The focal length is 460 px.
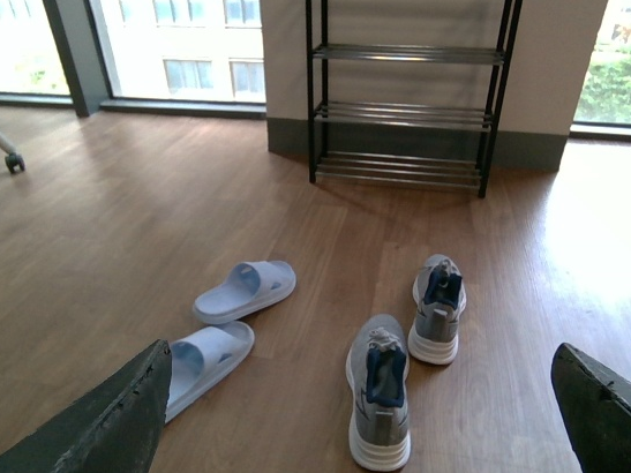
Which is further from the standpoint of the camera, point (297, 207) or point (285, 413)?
point (297, 207)

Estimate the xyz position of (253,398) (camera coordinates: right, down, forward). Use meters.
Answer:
(-0.096, 0.250, 0.700)

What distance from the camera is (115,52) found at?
2140mm

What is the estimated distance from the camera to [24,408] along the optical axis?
691mm

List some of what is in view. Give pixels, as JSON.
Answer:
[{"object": "rack", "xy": [404, 74]}]

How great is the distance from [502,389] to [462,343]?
10.6cm

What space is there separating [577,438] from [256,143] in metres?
1.644

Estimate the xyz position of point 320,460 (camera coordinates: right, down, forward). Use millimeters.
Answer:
(6, 307, 615)

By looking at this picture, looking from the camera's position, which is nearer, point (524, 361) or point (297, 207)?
point (524, 361)

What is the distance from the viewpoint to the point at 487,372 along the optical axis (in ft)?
2.387

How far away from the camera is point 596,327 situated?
2.654 feet

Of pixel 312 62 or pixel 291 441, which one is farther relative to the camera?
pixel 312 62

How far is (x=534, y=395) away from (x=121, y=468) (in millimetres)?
742

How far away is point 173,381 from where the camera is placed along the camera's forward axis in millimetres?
685

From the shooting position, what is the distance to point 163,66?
7.004ft

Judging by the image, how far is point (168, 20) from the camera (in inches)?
80.11

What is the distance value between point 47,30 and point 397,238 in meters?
2.014

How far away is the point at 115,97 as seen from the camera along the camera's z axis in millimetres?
2126
